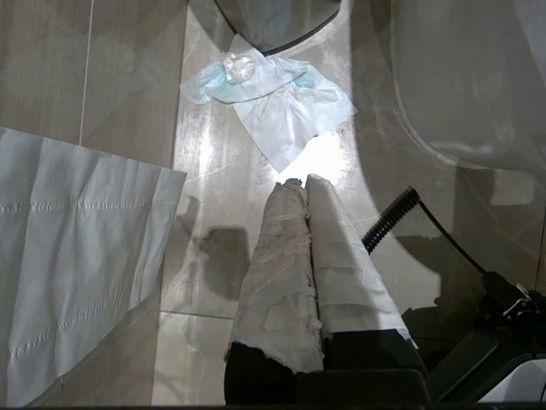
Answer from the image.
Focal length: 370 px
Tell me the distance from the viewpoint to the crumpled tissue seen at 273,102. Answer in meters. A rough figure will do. Approximately 0.58 meters.
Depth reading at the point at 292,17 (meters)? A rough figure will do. Roughly 0.49 meters.
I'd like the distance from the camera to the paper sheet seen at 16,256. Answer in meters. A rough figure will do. It's about 0.12 meters away.
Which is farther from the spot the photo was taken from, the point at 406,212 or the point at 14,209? That's the point at 406,212.
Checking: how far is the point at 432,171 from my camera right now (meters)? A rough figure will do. Roughly 0.59 meters.
